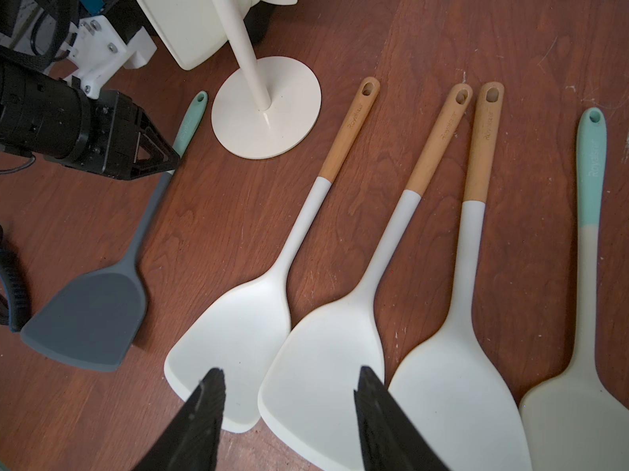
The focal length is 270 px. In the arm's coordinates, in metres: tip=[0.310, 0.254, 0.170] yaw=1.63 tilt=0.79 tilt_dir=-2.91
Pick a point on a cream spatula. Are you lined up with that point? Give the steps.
Cream spatula: pixel (319, 368)
Spot straight below the gripper: (319, 351)
Offset right in the picture ≈ -0.001 m
Offset up in the picture ≈ -0.013 m
Picture right, in the arm's axes = (cos(yaw), sin(yaw)) = (cos(1.63), sin(1.63)) = (-0.059, 0.998)
Picture up, in the arm's axes = (-sin(yaw), cos(yaw)) = (-0.998, -0.059)
Move = offset right * picture right + offset up * picture up = -0.001 * (-0.059, 0.998) + (-0.013) * (-0.998, -0.059) = (0.013, 0.000) m
Target = tip + move = (0.310, 0.254) + (0.013, 0.000) = (0.323, 0.254) m
Length of the move = sqrt(0.013^2 + 0.000^2) = 0.013 m
Lined up (within 0.02 m)? 0.013 < 0.02, so yes
